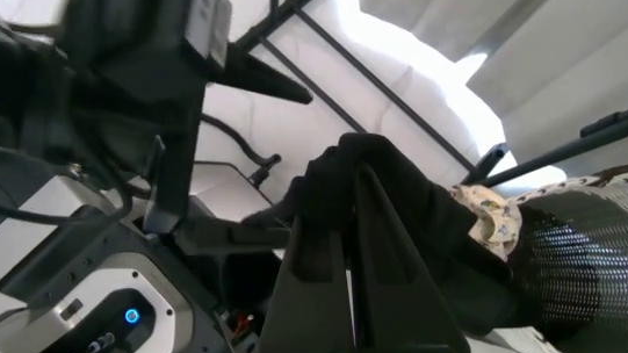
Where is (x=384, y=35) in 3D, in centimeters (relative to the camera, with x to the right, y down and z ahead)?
(21.2, -42.4, 112.5)

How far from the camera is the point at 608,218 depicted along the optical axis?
0.799 metres

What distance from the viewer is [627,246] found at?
80.7 centimetres

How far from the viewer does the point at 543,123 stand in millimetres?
982

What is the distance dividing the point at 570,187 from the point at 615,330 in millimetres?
410

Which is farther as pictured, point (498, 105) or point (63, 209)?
point (498, 105)

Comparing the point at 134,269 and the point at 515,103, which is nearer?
the point at 134,269

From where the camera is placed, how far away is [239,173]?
2.468 feet

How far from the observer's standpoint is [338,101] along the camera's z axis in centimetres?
107.4

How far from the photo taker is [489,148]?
109.2 centimetres

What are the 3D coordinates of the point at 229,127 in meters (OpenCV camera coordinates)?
(-0.230, -0.134, 1.008)

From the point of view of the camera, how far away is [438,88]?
1.111 m

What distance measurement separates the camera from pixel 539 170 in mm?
739

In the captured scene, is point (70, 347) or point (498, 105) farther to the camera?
point (498, 105)

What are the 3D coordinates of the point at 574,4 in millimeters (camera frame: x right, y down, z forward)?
(532, -353, 766)

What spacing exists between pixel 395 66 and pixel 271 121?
406 millimetres

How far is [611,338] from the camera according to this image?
755 mm

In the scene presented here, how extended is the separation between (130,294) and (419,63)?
0.989 metres

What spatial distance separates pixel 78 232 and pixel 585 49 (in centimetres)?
99.4

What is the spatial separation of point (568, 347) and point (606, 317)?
13.7cm

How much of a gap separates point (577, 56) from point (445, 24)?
341 millimetres
